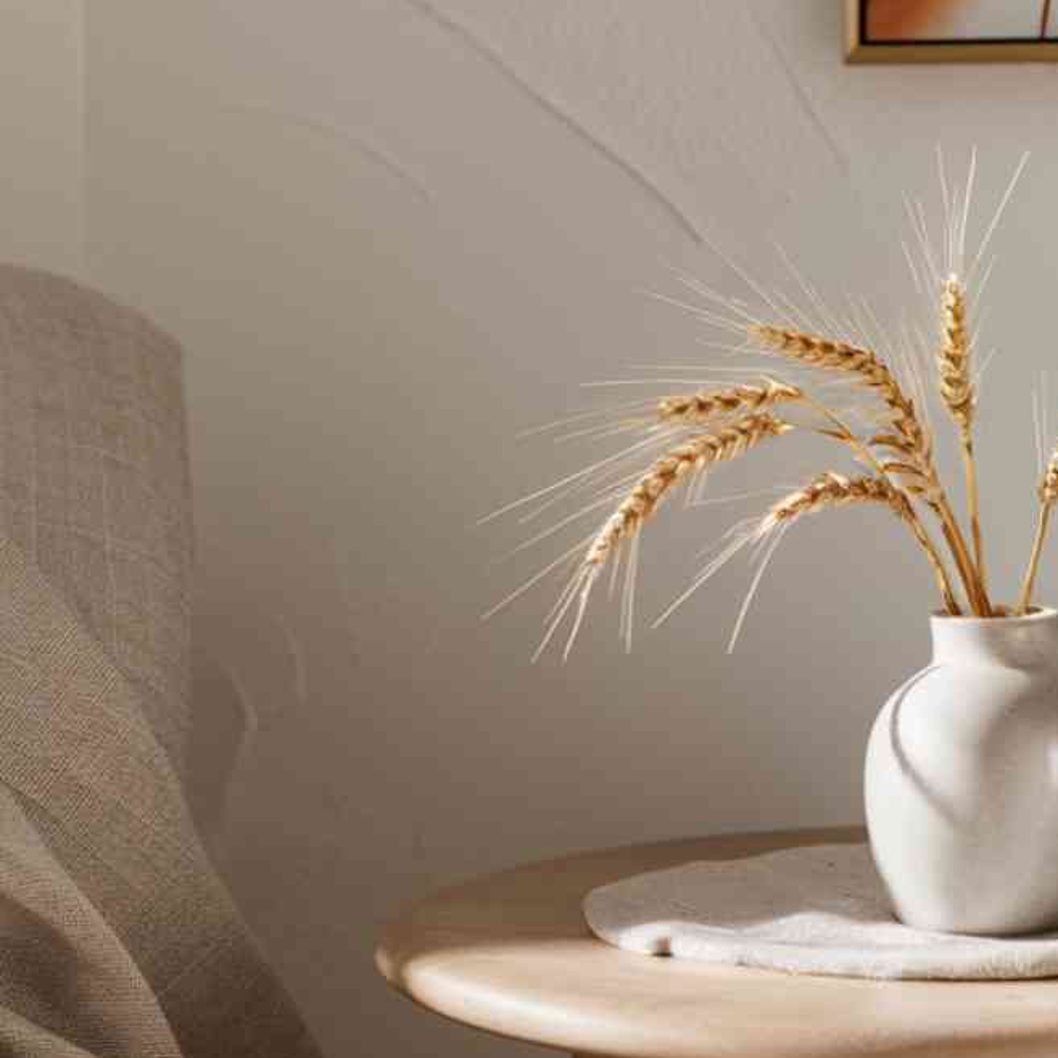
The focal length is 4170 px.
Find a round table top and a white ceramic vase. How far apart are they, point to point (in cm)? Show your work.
Round table top: pixel (957, 1029), depth ≈ 147.3 cm
White ceramic vase: pixel (996, 780), depth ≈ 159.7 cm
Difference across the image ≈ 8.0 cm
Depth difference = 159.7 - 147.3 = 12.4 cm
Distance = sqrt(difference across the image^2 + depth difference^2) = sqrt(8.0^2 + 12.4^2) = 14.8 cm
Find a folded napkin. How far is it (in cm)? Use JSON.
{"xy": [872, 944], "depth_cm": 158.8}
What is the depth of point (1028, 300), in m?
1.958
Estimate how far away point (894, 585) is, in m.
1.982
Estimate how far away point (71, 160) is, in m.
2.096
